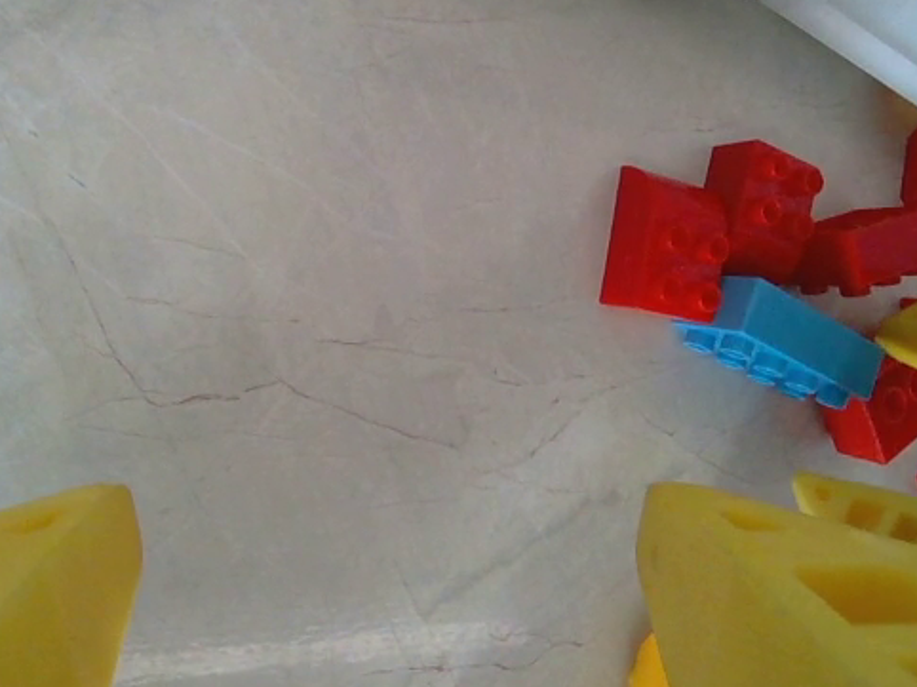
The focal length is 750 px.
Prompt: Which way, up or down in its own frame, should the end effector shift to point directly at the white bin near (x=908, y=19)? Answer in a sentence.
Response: In the tool frame, pointing straight at the white bin near (x=908, y=19) requires the gripper to move up.

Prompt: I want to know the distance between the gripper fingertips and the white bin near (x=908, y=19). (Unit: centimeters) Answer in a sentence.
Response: The separation between the fingertips and the white bin near (x=908, y=19) measures 24.5 cm.

